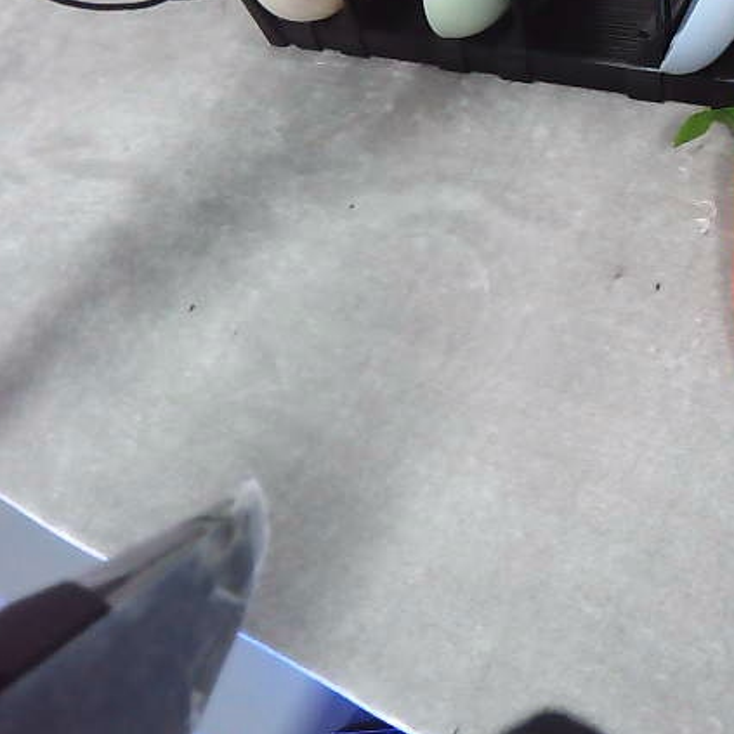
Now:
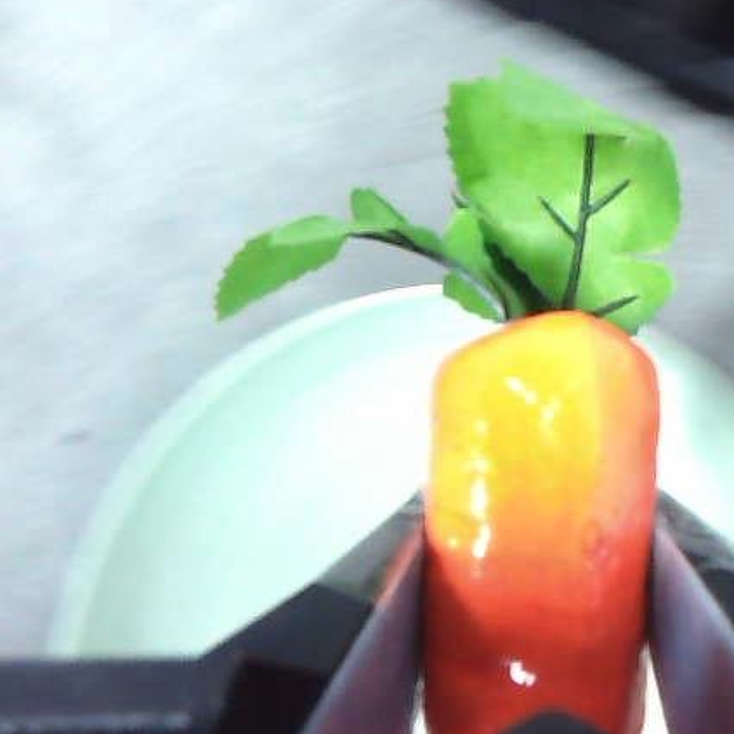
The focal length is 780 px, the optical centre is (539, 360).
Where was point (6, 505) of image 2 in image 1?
[167, 346]
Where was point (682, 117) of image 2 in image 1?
[463, 77]
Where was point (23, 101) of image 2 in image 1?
[104, 171]
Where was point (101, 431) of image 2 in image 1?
[206, 300]
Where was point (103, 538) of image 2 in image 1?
[223, 341]
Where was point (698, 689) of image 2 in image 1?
on the gripper
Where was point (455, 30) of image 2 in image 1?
[337, 69]
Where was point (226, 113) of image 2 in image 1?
[224, 144]
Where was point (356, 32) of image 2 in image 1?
[284, 85]
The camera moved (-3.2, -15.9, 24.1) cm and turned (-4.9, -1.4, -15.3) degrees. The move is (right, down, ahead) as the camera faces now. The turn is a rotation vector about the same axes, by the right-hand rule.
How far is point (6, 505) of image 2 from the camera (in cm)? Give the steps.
Match in image 1: (167, 346)
Lens distortion: small
Corrected for the turn = (167, 346) rotated by (4.9, 1.4, 15.3) degrees = (212, 185)
Shift in y = 185 - 505 = -320 px
Pixels from centre = 185 - 360 = -175 px
Depth = (focal length * move down - pixels from centre * move ahead) / shift = (780 * (-15.9) - (-175) * 24.1) / (-320) = (-12402 - (-4217.5)) / (-320) = -8184.5 / (-320) = 25.6 cm
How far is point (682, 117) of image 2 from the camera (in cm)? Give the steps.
Match in image 1: (463, 77)
Lens distortion: small
Corrected for the turn = (463, 77) rotated by (4.9, 1.4, 15.3) degrees = (569, -8)
Shift in y = -8 - 117 = -125 px
Pixels from centre = -8 - 360 = -368 px
Depth = (focal length * move down - pixels from centre * move ahead) / shift = (780 * (-15.9) - (-368) * 24.1) / (-125) = (-12402 - (-8868.8)) / (-125) = -3533.2 / (-125) = 28.3 cm
